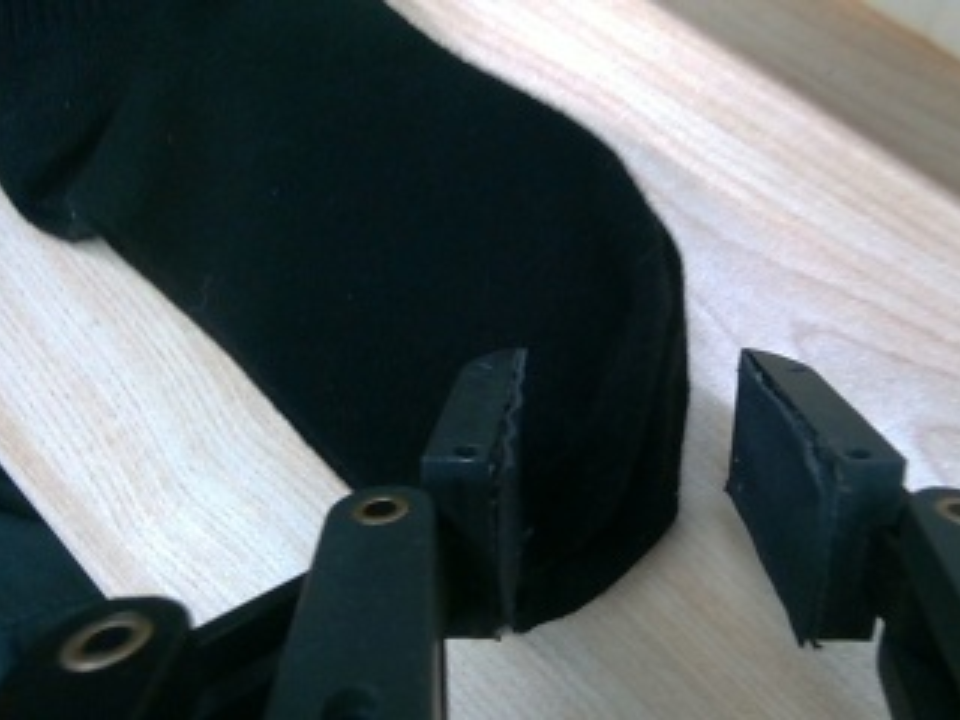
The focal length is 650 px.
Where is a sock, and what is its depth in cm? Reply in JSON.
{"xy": [379, 217], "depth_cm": 13.1}
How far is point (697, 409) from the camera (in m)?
0.13
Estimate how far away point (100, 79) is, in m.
0.16
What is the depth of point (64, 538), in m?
0.14
